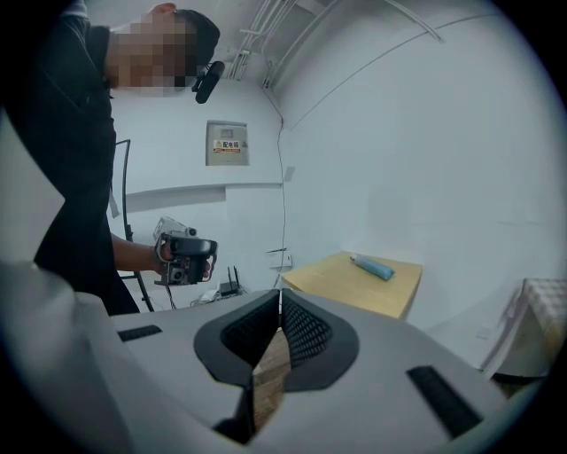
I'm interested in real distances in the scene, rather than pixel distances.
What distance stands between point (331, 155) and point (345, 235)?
69.4 centimetres

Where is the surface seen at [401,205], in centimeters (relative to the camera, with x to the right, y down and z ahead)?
(73.0, -11.4, 65.6)

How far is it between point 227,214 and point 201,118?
3.720 feet

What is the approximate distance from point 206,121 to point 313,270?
1.78m

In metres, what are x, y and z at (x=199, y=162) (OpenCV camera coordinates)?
(-0.824, -0.612, 1.147)

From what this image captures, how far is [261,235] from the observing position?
1.52m

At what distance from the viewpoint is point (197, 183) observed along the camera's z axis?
1.14 metres

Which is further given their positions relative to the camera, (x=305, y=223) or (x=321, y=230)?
(x=305, y=223)

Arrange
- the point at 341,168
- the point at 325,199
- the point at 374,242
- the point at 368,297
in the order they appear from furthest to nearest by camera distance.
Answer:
the point at 325,199 → the point at 341,168 → the point at 374,242 → the point at 368,297

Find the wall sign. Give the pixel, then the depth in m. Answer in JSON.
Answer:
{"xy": [227, 143], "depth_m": 1.300}

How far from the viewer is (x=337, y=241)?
1.13m

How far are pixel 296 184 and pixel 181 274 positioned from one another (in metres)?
1.45

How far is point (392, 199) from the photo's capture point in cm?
69.9

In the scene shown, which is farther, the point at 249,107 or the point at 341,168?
the point at 249,107

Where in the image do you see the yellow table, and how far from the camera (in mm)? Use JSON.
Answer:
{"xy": [345, 288], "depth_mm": 555}

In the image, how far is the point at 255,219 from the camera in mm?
1484

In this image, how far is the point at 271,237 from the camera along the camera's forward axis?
157.4 centimetres

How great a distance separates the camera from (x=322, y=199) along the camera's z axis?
1.22 meters

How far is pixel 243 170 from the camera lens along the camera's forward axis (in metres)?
1.36

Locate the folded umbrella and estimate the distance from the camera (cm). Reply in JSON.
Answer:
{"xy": [372, 266], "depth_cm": 62.1}
